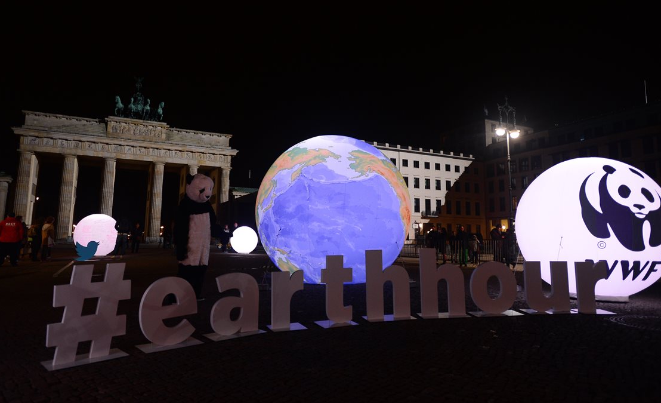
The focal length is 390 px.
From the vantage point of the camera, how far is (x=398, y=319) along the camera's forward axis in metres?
6.09

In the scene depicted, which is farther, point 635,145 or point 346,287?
point 635,145

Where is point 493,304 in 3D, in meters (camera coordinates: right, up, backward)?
(2.61, -1.65, -6.25)

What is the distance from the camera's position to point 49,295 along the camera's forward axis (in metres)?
8.24

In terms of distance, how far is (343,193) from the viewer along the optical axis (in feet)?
27.1

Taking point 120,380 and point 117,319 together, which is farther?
point 117,319

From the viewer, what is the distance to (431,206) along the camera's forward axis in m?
62.6

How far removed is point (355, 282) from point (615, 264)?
16.7 feet

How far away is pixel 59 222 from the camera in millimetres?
50121

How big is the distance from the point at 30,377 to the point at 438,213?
62.3m

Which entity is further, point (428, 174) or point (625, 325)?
point (428, 174)

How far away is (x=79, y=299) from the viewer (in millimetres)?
4149

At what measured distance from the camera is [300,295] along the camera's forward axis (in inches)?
341

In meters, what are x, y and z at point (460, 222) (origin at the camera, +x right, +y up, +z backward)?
(21.22, -3.40, -63.56)

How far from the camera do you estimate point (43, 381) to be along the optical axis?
11.4ft

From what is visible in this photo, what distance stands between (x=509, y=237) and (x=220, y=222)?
40247mm

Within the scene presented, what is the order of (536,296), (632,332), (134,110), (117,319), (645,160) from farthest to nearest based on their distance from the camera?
(134,110)
(645,160)
(536,296)
(632,332)
(117,319)

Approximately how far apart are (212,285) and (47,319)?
4.24 metres

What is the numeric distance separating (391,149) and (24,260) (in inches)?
1938

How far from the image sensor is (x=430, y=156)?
63021 millimetres

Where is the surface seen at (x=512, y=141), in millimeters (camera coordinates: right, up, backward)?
(28910, 9471, -61346)

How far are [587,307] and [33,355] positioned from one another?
779 cm

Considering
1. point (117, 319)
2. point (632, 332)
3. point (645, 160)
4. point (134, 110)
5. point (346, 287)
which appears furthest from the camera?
point (134, 110)
